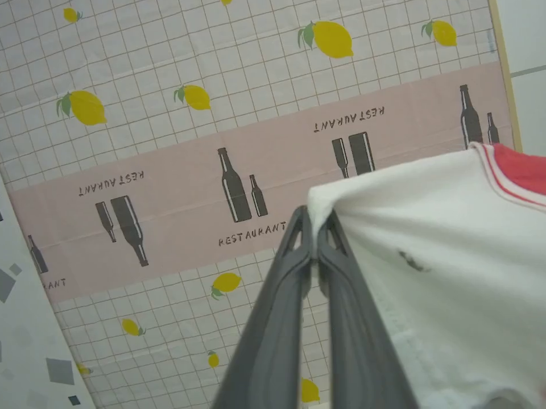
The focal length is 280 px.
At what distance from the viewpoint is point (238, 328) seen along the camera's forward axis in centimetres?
74.2

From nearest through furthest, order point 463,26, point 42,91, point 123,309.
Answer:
point 463,26 → point 42,91 → point 123,309

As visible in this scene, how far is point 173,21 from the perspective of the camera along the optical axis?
0.615 meters

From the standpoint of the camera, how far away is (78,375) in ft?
2.645

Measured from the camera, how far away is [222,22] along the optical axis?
1.996ft

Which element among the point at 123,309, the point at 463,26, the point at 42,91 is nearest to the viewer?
the point at 463,26

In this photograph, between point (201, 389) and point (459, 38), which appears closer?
point (459, 38)

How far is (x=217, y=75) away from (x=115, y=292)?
1.969ft

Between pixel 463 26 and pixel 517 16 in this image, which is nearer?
pixel 463 26

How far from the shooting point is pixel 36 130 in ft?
2.239

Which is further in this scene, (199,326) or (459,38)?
(199,326)

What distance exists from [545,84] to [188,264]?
1.164 metres

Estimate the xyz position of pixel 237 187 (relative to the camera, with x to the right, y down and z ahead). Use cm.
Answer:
(-8.4, -4.3, 67.4)

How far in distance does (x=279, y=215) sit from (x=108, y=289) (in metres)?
0.481

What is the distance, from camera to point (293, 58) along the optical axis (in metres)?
0.611

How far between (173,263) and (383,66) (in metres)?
0.694

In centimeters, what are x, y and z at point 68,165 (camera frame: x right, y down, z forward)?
(-48.5, -9.4, 69.5)

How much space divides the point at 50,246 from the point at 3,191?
176 mm

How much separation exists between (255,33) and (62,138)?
0.513 meters

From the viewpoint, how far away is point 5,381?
83.7 centimetres

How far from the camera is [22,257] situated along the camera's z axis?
2.475ft

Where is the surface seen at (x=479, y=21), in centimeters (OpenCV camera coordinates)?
(47.7, -42.5, 56.2)

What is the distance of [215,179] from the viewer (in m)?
0.675
